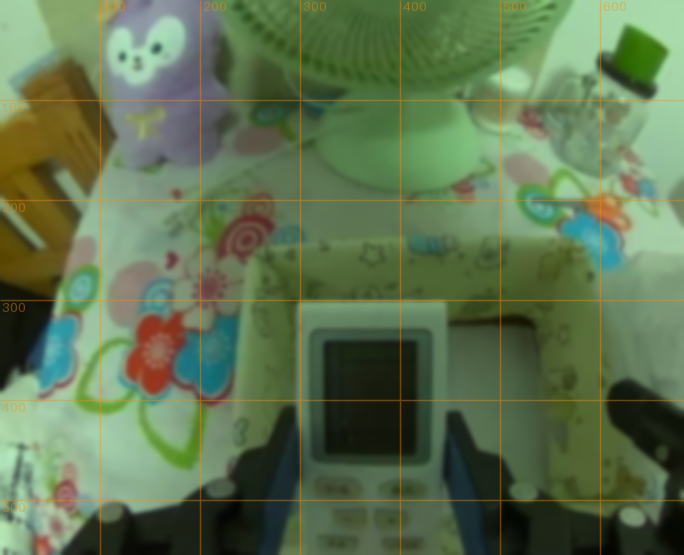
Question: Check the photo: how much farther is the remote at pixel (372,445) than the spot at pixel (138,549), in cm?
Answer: About 4.2 centimeters

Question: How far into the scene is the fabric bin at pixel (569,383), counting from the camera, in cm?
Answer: About 19.4 centimeters

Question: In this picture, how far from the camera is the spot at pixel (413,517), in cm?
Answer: About 9.3 centimeters

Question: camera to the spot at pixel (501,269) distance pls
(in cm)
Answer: About 20.2 centimeters

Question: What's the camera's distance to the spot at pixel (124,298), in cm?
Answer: About 29.5 centimeters

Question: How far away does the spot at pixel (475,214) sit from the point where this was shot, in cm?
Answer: About 32.9 centimeters

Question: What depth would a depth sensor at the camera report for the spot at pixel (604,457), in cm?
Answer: About 15.0 centimeters

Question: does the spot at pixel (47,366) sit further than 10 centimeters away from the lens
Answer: Yes

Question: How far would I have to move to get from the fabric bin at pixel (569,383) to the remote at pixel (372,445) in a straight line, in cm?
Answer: About 16.0 centimeters

